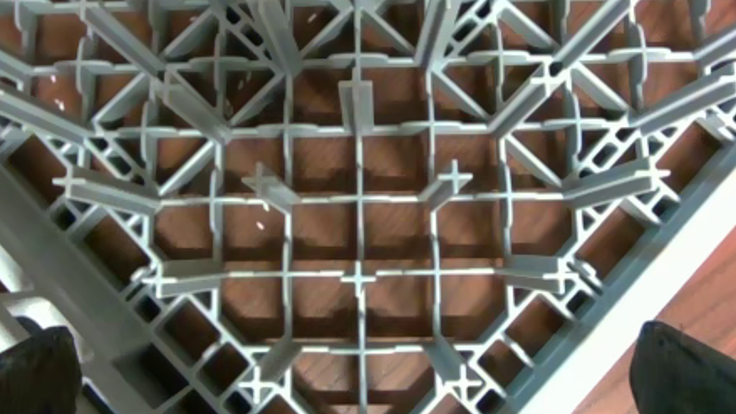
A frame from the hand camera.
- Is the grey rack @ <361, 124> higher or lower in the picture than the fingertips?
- Higher.
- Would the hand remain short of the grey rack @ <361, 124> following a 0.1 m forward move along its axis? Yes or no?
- Yes.
